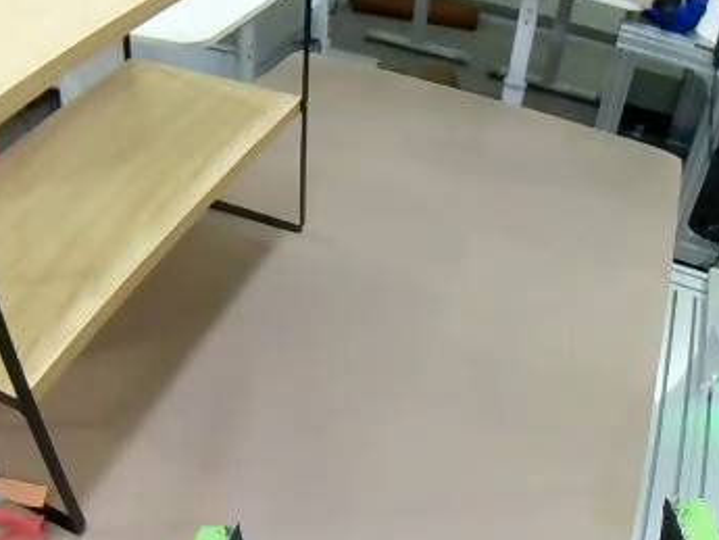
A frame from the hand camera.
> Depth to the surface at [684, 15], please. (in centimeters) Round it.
180
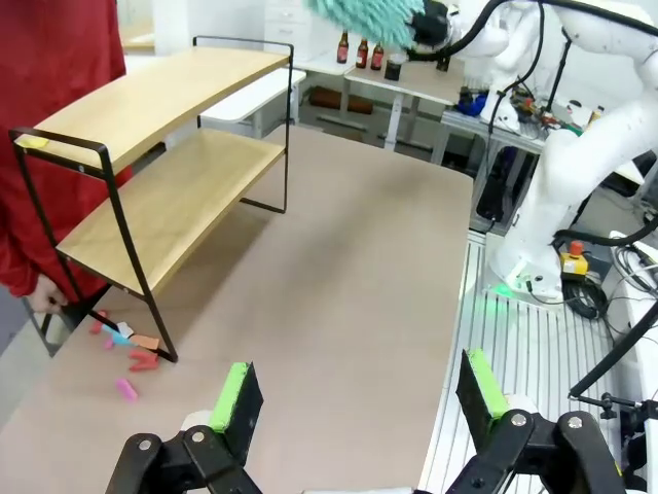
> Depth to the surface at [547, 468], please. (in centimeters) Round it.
8
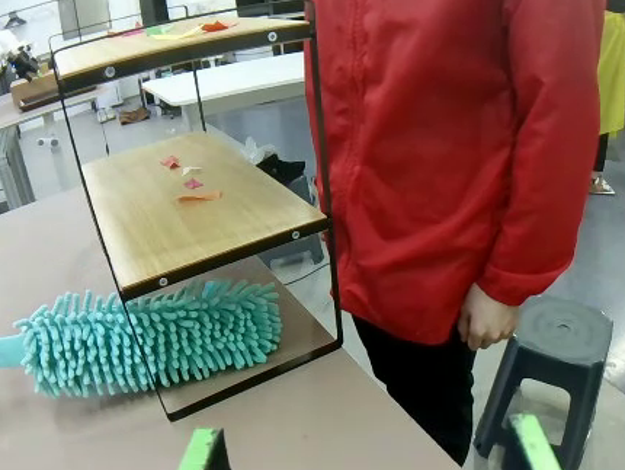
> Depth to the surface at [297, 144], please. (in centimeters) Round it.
352
